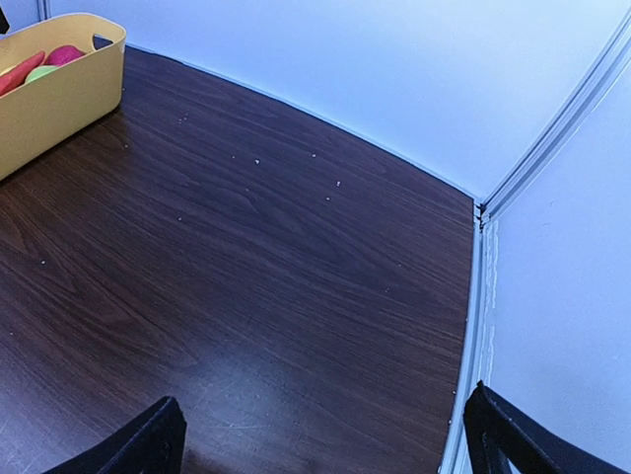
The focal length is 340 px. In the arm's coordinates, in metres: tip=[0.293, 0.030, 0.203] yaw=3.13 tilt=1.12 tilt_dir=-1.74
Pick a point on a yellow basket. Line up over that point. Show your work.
Yellow basket: at (51, 108)
Where the gripper would land: (256, 443)
Error right in the image ≈ -0.302 m
Error up in the image ≈ 0.287 m
Image right, in the arm's axes = (cos(yaw), sin(yaw)) = (cos(3.13), sin(3.13)) = (-1.000, 0.012)
Image up, in the arm's axes = (-sin(yaw), cos(yaw)) = (-0.012, -1.000)
Move = error right × image right + error up × image up = -0.302 × (-1.000, 0.012) + 0.287 × (-0.012, -1.000) = (0.299, -0.291) m
New position = tip + move = (0.293, 0.030) + (0.299, -0.291) = (0.592, -0.261) m
Length of the move = √(0.299² + (-0.291)²) = 0.417 m
Lined up before moving (within 0.02 m)? 0.417 ≥ 0.02, so no
